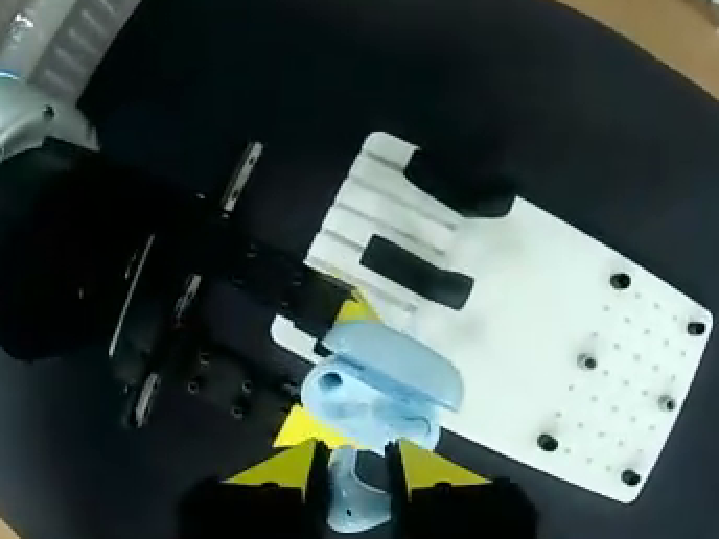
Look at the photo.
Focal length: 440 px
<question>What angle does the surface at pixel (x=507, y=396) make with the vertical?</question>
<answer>~89°.</answer>
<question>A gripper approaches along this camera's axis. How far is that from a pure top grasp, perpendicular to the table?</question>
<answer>~7°.</answer>
